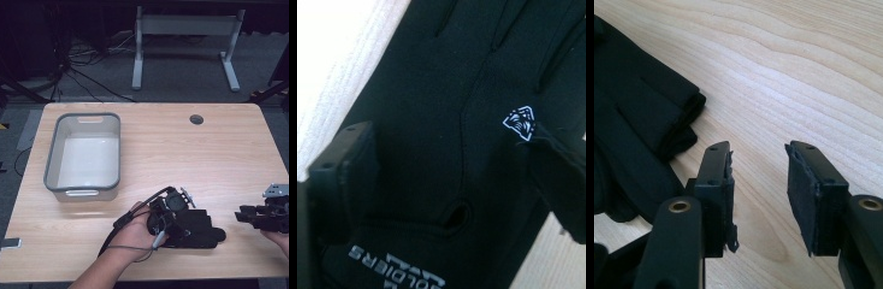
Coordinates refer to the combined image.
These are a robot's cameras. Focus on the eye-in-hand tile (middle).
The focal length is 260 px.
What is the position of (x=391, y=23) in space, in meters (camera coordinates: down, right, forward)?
(-0.065, -0.027, 0.139)

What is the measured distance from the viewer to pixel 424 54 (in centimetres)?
11.5

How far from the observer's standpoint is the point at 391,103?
10.9 cm

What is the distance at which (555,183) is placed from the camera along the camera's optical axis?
0.09 m

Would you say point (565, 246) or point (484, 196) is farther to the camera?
point (565, 246)

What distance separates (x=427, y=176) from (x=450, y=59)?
5.2 centimetres

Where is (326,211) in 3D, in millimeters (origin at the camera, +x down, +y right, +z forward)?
(18, -32, 70)

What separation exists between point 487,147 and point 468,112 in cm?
1.7

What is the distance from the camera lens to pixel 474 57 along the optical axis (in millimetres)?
115

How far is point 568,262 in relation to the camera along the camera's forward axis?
138 millimetres

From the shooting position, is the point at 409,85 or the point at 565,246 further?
the point at 565,246

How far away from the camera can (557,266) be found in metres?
0.14

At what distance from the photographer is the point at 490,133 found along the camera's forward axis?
10.9 cm

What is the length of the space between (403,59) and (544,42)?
6.5 cm

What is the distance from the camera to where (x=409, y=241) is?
9.9cm
